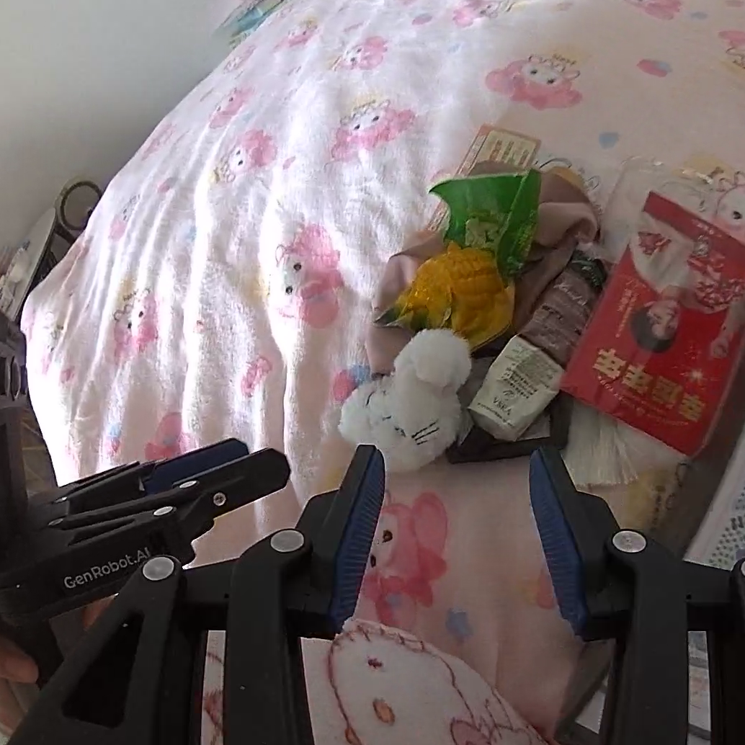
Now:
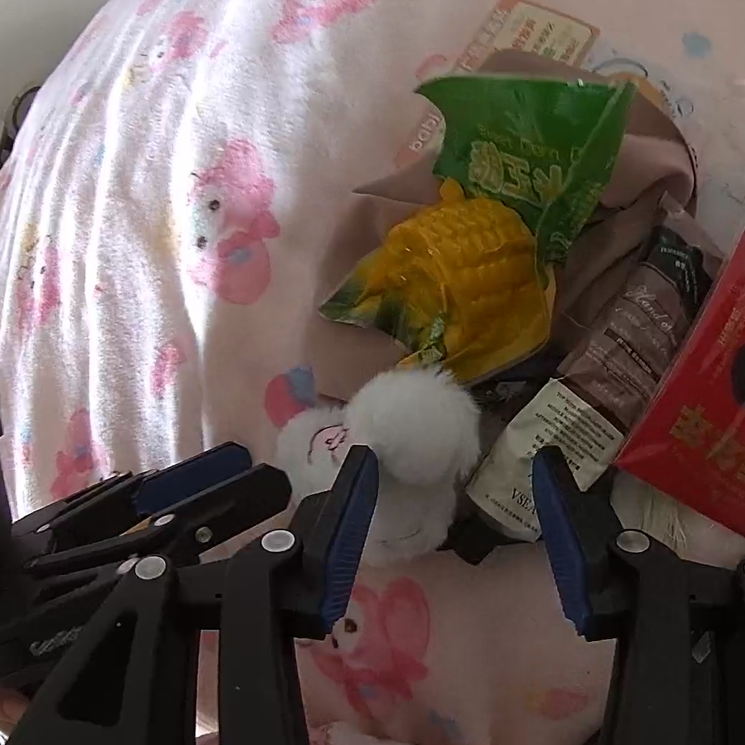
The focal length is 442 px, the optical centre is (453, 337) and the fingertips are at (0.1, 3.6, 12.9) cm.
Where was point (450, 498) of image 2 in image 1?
[456, 406]
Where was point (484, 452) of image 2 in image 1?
[476, 375]
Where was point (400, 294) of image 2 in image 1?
[425, 309]
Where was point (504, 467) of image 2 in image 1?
[489, 387]
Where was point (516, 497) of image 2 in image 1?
[498, 404]
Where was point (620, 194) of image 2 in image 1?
[550, 237]
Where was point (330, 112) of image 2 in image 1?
[376, 207]
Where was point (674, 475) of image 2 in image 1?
[603, 397]
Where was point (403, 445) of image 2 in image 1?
[423, 360]
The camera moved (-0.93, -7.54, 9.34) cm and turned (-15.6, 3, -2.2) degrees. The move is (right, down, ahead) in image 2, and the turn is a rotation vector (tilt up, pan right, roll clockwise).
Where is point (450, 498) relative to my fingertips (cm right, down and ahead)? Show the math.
Same point in image 1: (456, 406)
Lens distortion: small
Corrected for the turn = (456, 406) rotated by (15.6, -3, 2.2) degrees = (432, 284)
Parallax in y = 284 - 498 = -214 px
Pixels from centre = 284 - 337 = -53 px
Depth = (focal length * move down - pixels from centre * move ahead) / parallax = (442 * (-7.54) - (-53) * 9.34) / (-214) = (-3332.68 - (-495.02)) / (-214) = -2837.66 / (-214) = 13.3 cm
Right of the camera: about -0.1 cm
Down from the camera: about 5.1 cm
From the fingertips = (right, down, depth) - fingertips = (-0.1, 5.1, 13.3) - (0.1, 3.6, 12.9) = (-0.2, 1.5, 0.4) cm
If I closed now, would that point be between the fingertips? maybe
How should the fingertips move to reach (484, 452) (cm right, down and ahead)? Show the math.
Same point in image 1: (476, 375)
Lens distortion: small
Corrected for the turn = (476, 375) rotated by (15.6, -3, 2.2) degrees = (454, 254)
Parallax in y = 254 - 452 = -198 px
Pixels from centre = 254 - 337 = -83 px
Depth = (focal length * move down - pixels from centre * move ahead) / parallax = (442 * (-7.54) - (-83) * 9.34) / (-198) = (-3332.68 - (-775.22)) / (-198) = -2557.46 / (-198) = 12.9 cm
Right of the camera = (x - centre x) * depth / focal length = (484 - 453) * 12.9 / 442 = 0.9 cm
Down from the camera = (y - centre y) * depth / focal length = (452 - 337) * 12.9 / 442 = 3.4 cm
From the fingertips = (right, down, depth) - fingertips = (0.9, 3.4, 12.9) - (0.1, 3.6, 12.9) = (0.8, -0.2, 0.0) cm
If I closed now, would that point be between the fingertips? yes
